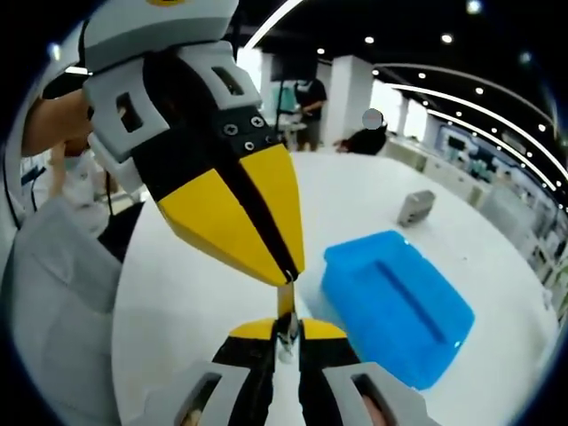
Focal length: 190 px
> Which one's further back, the spot at (433, 158) or the spot at (285, 271)?
spot at (433, 158)
> Estimate the camera's range to the tweezers located at (286, 306). (in cm)
8.1
> depth from camera for the spot at (319, 118)
(in cm)
211.4
> Need depth of the spot at (414, 210) from the camera. (in cm)
31.4
